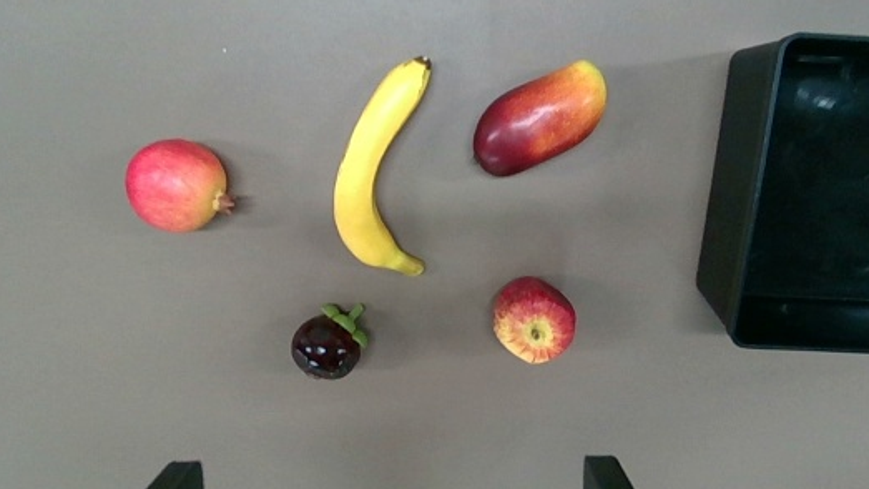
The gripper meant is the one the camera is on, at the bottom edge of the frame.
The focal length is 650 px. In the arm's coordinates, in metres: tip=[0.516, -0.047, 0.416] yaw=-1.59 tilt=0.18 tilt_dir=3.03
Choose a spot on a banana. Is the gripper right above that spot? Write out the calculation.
Banana: pixel (397, 93)
Where the gripper would land: (434, 174)
Gap right in the picture ≈ -0.028 m
Gap up in the picture ≈ 0.072 m
Picture right, in the arm's axes = (cos(yaw), sin(yaw)) = (cos(-1.59), sin(-1.59)) = (-0.019, -1.000)
Picture up, in the arm's axes = (-sin(yaw), cos(yaw)) = (1.000, -0.019)
Move = gap right × picture right + gap up × picture up = -0.028 × (-0.019, -1.000) + 0.072 × (1.000, -0.019) = (0.073, 0.027) m
Target = tip + move = (0.516, -0.047) + (0.073, 0.027) = (0.589, -0.020) m
Distance to move = √(0.073² + 0.027²) = 0.078 m
Lined up (within 0.02 m)? 0.078 ≥ 0.02, so no
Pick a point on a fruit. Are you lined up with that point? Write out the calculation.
Fruit: pixel (550, 113)
Where the gripper would land: (434, 174)
Gap right in the picture ≈ 0.093 m
Gap up in the picture ≈ 0.058 m
Picture right, in the arm's axes = (cos(yaw), sin(yaw)) = (cos(-1.59), sin(-1.59)) = (-0.019, -1.000)
Picture up, in the arm's axes = (-sin(yaw), cos(yaw)) = (1.000, -0.019)
Move = gap right × picture right + gap up × picture up = 0.093 × (-0.019, -1.000) + 0.058 × (1.000, -0.019) = (0.056, -0.094) m
Target = tip + move = (0.516, -0.047) + (0.056, -0.094) = (0.572, -0.141) m
Distance to move = √(0.056² + (-0.094)²) = 0.109 m
Lined up (within 0.02 m)? 0.109 ≥ 0.02, so no
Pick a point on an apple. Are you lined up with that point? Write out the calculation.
Apple: pixel (535, 318)
Where the gripper would land: (434, 174)
Gap right in the picture ≈ 0.084 m
Gap up in the picture ≈ -0.111 m
Picture right, in the arm's axes = (cos(yaw), sin(yaw)) = (cos(-1.59), sin(-1.59)) = (-0.019, -1.000)
Picture up, in the arm's axes = (-sin(yaw), cos(yaw)) = (1.000, -0.019)
Move = gap right × picture right + gap up × picture up = 0.084 × (-0.019, -1.000) + (-0.111) × (1.000, -0.019) = (-0.113, -0.082) m
Target = tip + move = (0.516, -0.047) + (-0.113, -0.082) = (0.403, -0.129) m
Distance to move = √((-0.113)² + (-0.082)²) = 0.140 m
Lined up (within 0.02 m)? 0.140 ≥ 0.02, so no
